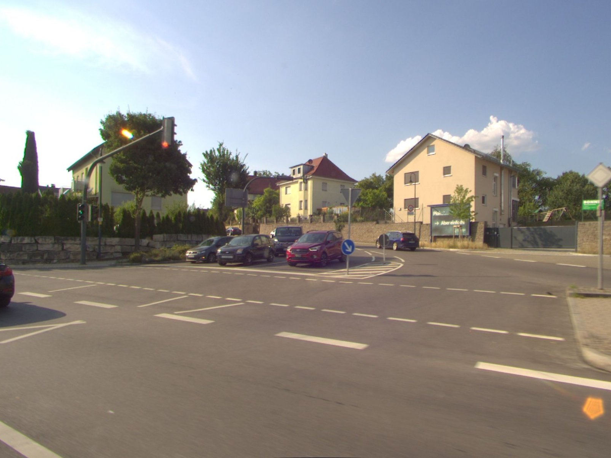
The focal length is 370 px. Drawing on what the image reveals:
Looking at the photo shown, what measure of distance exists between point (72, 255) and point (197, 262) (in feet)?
27.7

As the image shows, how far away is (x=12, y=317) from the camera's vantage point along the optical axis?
7325 mm

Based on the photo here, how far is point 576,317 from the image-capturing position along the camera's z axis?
6687 mm

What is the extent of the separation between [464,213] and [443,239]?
4.51m

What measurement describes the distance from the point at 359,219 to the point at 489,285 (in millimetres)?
33225

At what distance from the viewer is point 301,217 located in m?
57.5

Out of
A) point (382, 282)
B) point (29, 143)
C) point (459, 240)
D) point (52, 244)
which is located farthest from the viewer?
point (29, 143)

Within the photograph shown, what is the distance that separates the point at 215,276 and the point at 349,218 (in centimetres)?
3534

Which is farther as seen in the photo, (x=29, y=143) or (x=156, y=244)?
(x=29, y=143)

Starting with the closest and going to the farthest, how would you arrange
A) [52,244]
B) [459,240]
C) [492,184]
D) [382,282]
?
[382,282] < [52,244] < [459,240] < [492,184]

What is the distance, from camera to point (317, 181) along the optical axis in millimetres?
56792

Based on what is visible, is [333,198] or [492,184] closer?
[492,184]

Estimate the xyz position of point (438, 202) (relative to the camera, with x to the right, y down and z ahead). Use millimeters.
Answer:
(13983, -2708, 38805)

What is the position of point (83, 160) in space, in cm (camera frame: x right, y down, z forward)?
(-2557, -756, 4430)

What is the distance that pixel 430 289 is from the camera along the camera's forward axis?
10.3 metres

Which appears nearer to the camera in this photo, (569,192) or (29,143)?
(29,143)

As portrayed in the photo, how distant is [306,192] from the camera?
5719 centimetres

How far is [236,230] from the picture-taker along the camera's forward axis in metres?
60.5

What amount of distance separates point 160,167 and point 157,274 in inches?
430

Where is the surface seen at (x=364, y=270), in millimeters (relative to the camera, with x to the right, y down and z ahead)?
(2584, 1715, 16233)

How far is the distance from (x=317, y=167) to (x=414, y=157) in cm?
1939

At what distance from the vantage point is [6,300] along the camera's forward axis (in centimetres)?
839

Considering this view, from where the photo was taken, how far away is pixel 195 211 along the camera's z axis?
101 feet
